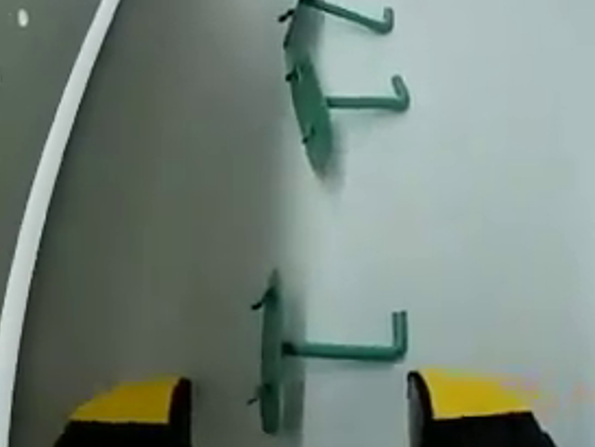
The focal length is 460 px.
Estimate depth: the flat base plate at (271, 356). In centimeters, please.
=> It's roughly 12.8 centimeters from the lens.
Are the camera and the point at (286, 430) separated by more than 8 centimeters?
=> yes
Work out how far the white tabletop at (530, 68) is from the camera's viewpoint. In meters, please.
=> Somewhere near 0.171 meters.
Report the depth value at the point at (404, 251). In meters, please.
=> It's roughly 0.144 meters from the lens.
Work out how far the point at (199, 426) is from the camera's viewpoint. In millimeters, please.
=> About 125 millimeters.
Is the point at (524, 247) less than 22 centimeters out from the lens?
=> yes
